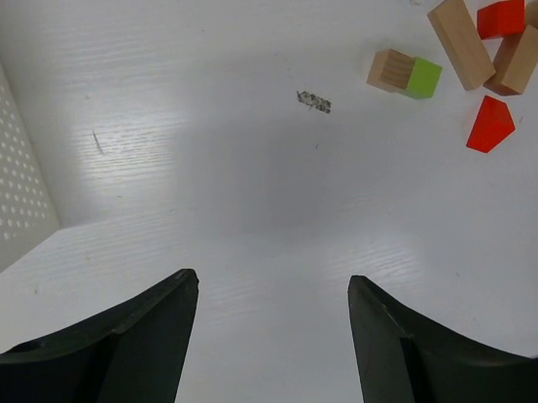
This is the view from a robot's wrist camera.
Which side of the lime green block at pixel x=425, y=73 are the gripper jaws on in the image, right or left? left
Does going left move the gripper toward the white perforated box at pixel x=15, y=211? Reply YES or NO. YES
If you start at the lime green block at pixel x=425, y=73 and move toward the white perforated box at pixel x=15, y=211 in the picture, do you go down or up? down
